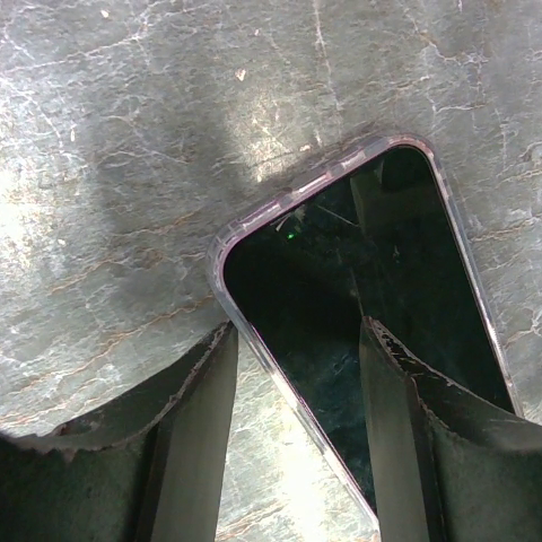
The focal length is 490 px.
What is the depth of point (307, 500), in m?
0.190
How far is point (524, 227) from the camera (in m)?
0.173
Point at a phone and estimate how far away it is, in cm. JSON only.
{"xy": [343, 253], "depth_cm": 14.2}
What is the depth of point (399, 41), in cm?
13.5
